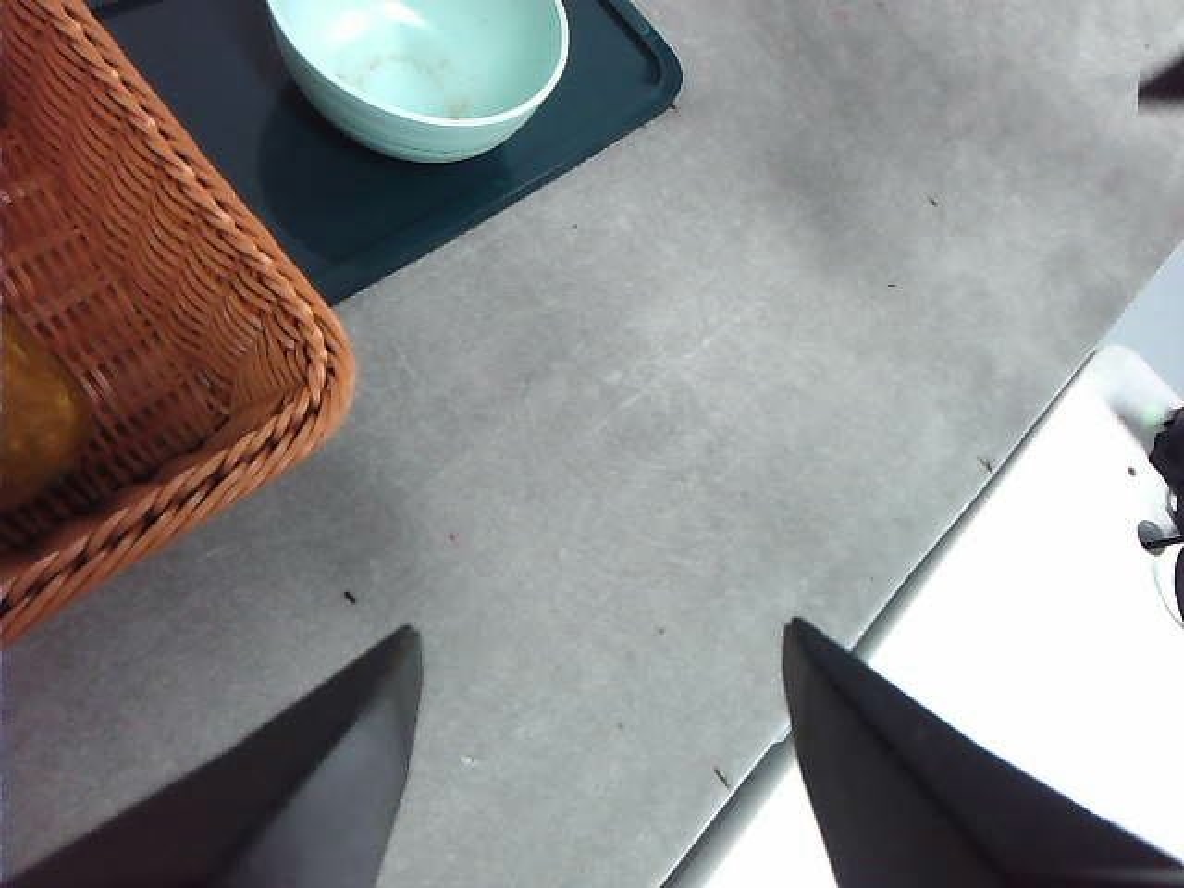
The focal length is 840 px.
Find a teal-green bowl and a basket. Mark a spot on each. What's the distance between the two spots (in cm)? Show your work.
Teal-green bowl: at (430, 82), depth ≈ 39.4 cm
Basket: at (211, 361), depth ≈ 30.0 cm
Offset in the image plane ≈ 15.1 cm
Depth offset = 39.4 - 30.0 = 9.4 cm
Total distance = √(offset in the image plane² + depth offset²) = √(15.1² + 9.4²) = 17.8 cm
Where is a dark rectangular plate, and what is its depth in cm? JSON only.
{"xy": [352, 211], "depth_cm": 35.7}
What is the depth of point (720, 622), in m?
0.353
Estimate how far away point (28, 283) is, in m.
0.294
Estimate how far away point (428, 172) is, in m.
0.377
